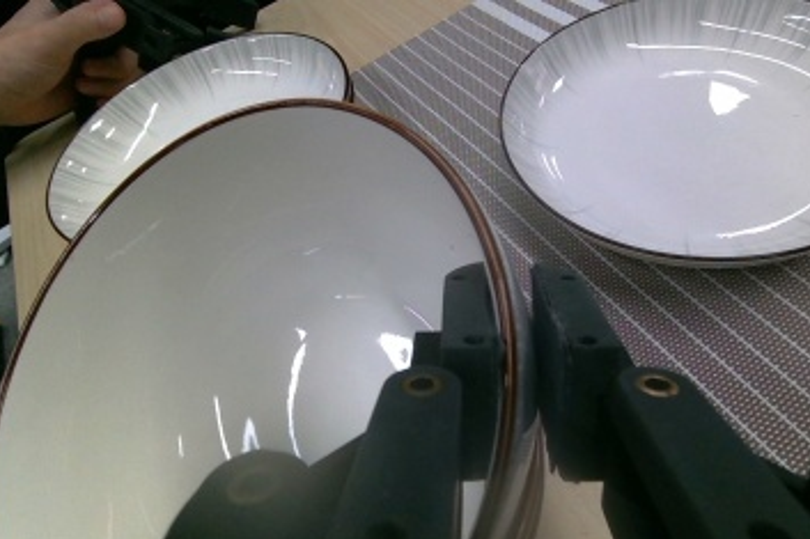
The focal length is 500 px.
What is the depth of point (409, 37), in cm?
36.4
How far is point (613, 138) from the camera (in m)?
0.257
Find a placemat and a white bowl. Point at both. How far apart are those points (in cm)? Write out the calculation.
Placemat: at (808, 338), depth ≈ 18.9 cm
White bowl: at (253, 69), depth ≈ 33.4 cm
Difference across the image ≈ 31.8 cm
Depth difference = 33.4 - 18.9 = 14.5 cm
Total distance = sqrt(difference across the image^2 + depth difference^2) = sqrt(31.8^2 + 14.5^2) = 34.9 cm
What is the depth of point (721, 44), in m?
0.269
